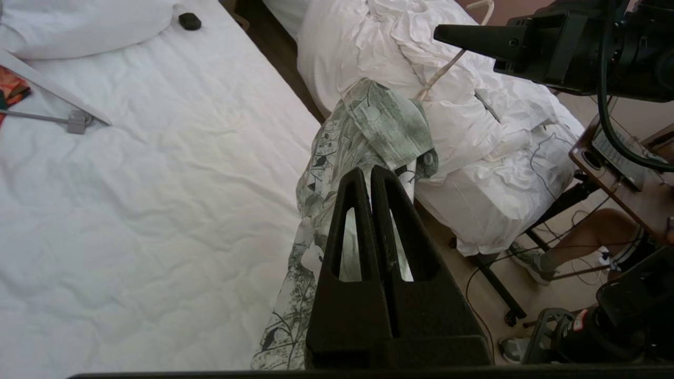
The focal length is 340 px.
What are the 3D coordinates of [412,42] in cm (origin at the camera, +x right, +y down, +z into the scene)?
(29.2, -59.1, 131.1)

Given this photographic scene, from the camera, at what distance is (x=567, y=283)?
6.163ft

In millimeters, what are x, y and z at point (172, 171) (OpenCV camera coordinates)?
(-350, -52, 731)

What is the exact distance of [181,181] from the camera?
72.6cm

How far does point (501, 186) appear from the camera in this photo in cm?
121.2

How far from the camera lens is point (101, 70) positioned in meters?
0.799

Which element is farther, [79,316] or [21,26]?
[21,26]

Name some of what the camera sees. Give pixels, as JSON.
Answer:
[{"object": "hanging shirt", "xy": [384, 119]}]

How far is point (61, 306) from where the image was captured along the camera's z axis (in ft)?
1.759

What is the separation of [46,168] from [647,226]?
1.619 m

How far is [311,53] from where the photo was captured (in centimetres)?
139.4

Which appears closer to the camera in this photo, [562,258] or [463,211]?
[463,211]

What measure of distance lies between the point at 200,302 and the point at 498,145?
1.106m

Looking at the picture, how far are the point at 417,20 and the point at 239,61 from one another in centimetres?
78.3

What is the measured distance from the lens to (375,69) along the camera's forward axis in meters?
1.322

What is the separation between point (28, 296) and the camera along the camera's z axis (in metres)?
0.527

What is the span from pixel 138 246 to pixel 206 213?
5.39 inches

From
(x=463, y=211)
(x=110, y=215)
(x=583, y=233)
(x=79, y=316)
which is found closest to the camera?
(x=79, y=316)
